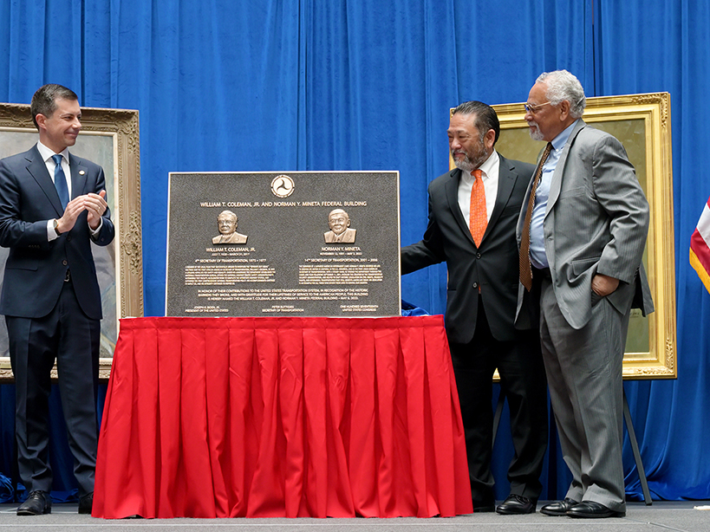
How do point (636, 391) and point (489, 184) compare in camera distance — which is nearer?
point (489, 184)

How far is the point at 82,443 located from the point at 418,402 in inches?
54.5

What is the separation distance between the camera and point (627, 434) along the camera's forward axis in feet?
16.4

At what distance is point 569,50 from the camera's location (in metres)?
5.21

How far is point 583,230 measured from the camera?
11.1ft

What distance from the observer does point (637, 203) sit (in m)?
3.33

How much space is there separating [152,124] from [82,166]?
3.98ft

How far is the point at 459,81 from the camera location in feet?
16.9

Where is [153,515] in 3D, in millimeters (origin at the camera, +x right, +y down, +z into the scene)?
(-739, 913, 3282)

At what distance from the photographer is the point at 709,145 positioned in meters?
5.24

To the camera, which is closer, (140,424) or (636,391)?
(140,424)

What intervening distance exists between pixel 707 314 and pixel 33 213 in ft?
11.9

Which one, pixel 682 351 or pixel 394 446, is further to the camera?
pixel 682 351

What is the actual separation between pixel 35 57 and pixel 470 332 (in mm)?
2922

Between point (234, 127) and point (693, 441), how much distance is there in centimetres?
304

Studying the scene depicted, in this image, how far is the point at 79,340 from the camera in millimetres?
3688

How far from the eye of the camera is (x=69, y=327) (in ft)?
12.0

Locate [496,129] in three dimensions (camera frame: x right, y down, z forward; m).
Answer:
(0.61, -0.59, 3.96)

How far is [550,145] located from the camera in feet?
12.0

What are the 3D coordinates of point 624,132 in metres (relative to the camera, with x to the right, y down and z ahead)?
(1.37, -0.68, 4.73)

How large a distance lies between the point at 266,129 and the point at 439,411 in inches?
88.9
